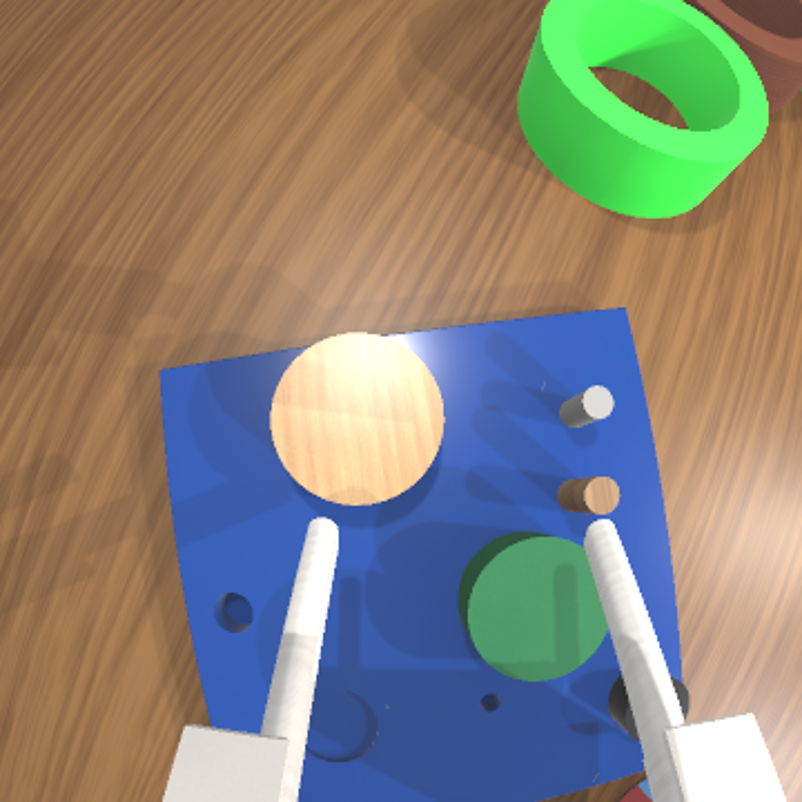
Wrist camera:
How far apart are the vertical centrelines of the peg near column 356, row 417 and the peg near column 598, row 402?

7.3 centimeters.

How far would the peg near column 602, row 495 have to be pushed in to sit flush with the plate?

2.7 centimeters.

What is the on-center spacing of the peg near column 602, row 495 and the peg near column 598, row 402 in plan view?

2.8 centimeters.

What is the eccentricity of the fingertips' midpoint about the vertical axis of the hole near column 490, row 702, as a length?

6.6 centimeters.

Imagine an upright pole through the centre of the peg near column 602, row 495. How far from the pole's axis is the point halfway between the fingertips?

4.7 centimeters.

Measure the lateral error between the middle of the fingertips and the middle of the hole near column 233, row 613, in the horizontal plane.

7.6 centimeters.

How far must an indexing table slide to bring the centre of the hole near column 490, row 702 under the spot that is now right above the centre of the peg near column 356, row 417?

10.4 centimeters.

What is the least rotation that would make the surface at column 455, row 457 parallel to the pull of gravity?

90°.

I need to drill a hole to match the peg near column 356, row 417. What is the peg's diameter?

5.0 centimeters.

